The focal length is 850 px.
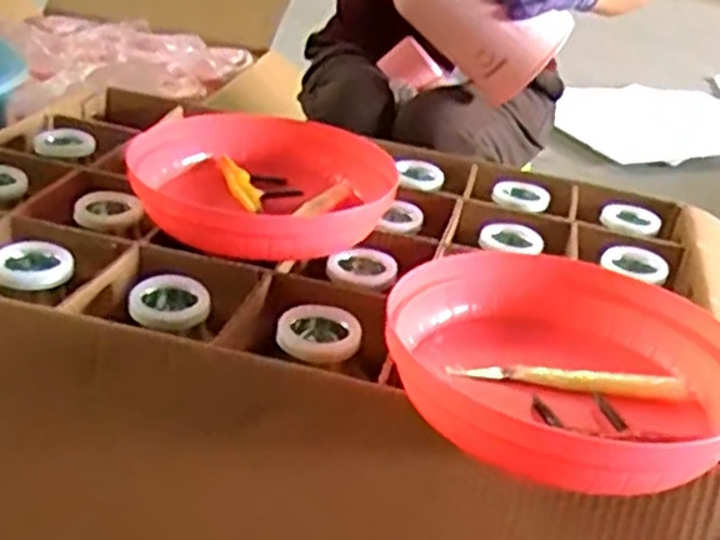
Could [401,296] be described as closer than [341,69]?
Yes

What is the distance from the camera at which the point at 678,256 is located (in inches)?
32.08

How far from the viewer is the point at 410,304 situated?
591 millimetres

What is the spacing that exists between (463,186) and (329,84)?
0.965 ft

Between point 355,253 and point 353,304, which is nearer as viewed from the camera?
point 353,304

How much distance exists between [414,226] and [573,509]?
1.121 feet

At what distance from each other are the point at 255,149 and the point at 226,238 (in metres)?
0.18

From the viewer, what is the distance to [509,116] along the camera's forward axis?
1169 mm

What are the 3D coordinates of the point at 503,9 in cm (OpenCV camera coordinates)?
(16.6, -30.1, 98.2)

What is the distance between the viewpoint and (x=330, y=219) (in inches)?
26.66

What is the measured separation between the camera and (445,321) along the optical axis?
61.0 cm

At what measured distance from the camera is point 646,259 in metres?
0.78

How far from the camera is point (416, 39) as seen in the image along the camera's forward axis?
115.3cm

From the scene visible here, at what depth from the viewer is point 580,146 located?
6.956 ft

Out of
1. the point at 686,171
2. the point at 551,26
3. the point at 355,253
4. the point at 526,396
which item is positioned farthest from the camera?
the point at 686,171

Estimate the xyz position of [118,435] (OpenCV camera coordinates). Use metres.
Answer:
(-0.189, 0.130, 0.663)

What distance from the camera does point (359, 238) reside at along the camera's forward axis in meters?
0.71

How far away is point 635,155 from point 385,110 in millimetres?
1303

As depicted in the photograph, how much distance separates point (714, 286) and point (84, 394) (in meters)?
0.52

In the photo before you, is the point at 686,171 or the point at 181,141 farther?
the point at 686,171

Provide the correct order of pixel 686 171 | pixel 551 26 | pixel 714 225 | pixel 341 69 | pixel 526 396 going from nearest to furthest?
pixel 526 396 → pixel 714 225 → pixel 551 26 → pixel 341 69 → pixel 686 171

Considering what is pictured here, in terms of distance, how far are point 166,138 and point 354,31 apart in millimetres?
560

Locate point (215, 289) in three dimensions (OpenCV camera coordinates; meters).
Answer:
(-0.114, 0.015, 0.670)
